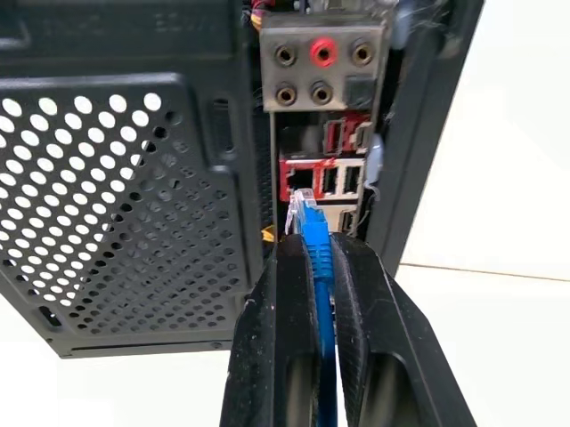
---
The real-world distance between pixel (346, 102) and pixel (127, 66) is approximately 0.07 m.
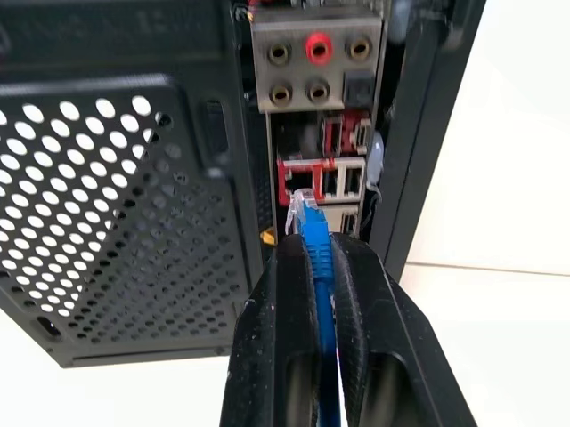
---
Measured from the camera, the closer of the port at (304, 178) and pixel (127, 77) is pixel (127, 77).
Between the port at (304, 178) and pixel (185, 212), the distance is 0.05 m.
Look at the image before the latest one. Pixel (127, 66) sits 0.10 m from the camera.
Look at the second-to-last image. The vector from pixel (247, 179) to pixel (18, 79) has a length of 0.08 m.
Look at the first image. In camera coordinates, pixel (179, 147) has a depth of 0.12 m.
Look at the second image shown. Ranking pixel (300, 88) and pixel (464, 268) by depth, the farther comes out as pixel (464, 268).
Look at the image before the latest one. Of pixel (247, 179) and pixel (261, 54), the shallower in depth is pixel (261, 54).
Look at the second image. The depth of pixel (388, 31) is 0.10 m.
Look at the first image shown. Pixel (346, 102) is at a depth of 0.12 m.
